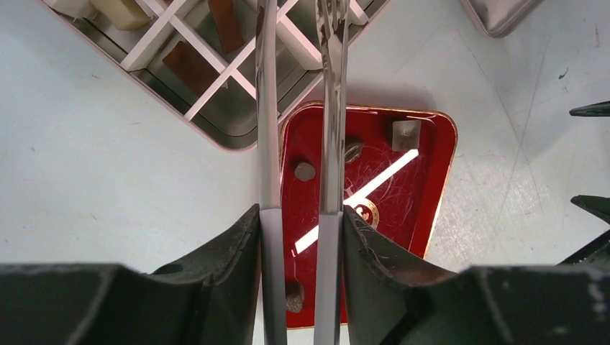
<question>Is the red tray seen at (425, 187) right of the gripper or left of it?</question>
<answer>Right, that's it.</answer>
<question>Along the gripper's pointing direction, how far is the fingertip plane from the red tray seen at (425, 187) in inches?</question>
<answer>Still 4.4 inches.</answer>
